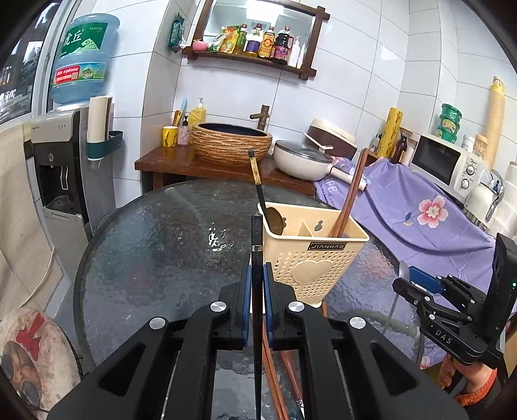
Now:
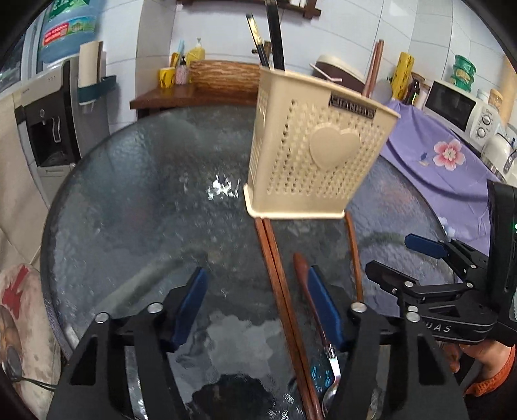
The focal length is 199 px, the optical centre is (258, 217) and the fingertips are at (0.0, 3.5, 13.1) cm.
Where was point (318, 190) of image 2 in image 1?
[299, 295]
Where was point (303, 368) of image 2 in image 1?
[283, 415]
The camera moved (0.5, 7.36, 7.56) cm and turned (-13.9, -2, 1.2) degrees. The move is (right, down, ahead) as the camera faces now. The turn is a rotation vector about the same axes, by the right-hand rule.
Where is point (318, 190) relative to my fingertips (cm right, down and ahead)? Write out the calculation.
In image 1: (299, 295)
Lens distortion: too large to triangulate
Depth by eye ≈ 21.2 cm
Right of the camera ≈ 6.6 cm
Down from the camera ≈ -2.9 cm
From the fingertips = (right, down, depth) - fingertips = (6.6, -2.9, 21.2) - (0.0, 3.5, 13.1) = (6.6, -6.4, 8.1) cm
Between the fingers? no
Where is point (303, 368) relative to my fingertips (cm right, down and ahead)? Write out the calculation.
In image 1: (283, 415)
Lens distortion: too large to triangulate
Depth by eye ≈ 11.9 cm
Right of the camera ≈ 3.6 cm
Down from the camera ≈ 11.8 cm
From the fingertips = (right, down, depth) - fingertips = (3.6, 11.8, 11.9) - (0.0, 3.5, 13.1) = (3.6, 8.3, -1.2) cm
Between the fingers? no
